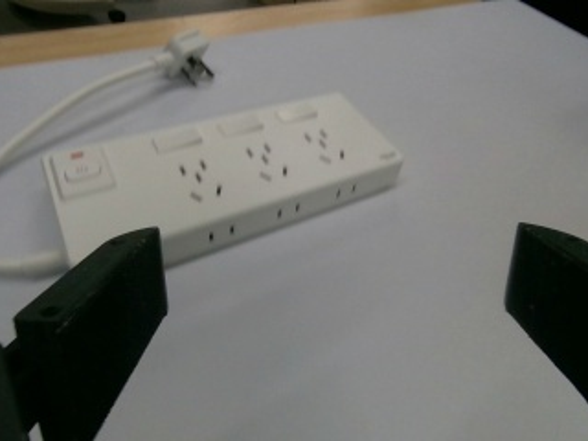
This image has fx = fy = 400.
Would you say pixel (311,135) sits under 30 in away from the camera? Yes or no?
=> yes
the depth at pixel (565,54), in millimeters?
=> 492 mm
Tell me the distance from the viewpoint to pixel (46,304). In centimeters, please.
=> 6.5 cm
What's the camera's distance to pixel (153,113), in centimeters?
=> 30.9 cm
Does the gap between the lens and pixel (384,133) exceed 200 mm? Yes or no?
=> yes
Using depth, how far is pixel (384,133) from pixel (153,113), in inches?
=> 7.3 in
